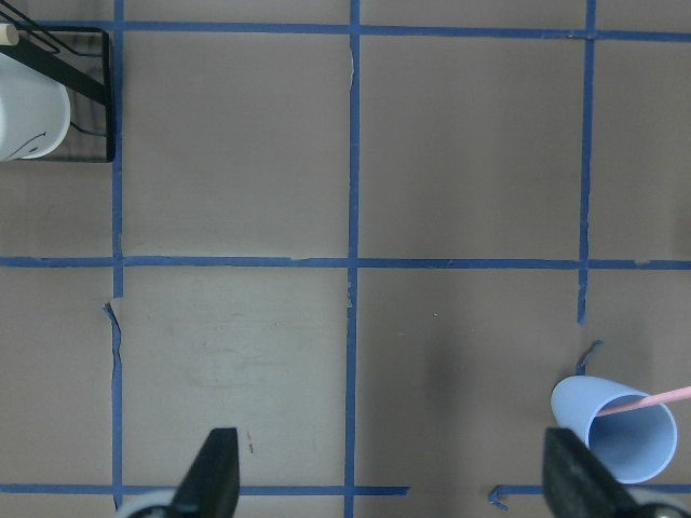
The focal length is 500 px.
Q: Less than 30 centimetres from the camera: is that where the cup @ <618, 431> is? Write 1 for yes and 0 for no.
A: 0
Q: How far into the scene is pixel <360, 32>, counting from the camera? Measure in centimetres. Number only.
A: 51
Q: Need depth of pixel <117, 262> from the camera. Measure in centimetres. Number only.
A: 51
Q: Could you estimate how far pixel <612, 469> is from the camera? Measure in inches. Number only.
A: 17
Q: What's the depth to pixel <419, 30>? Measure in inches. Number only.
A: 20
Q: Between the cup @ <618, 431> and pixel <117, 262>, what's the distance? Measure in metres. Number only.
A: 0.53
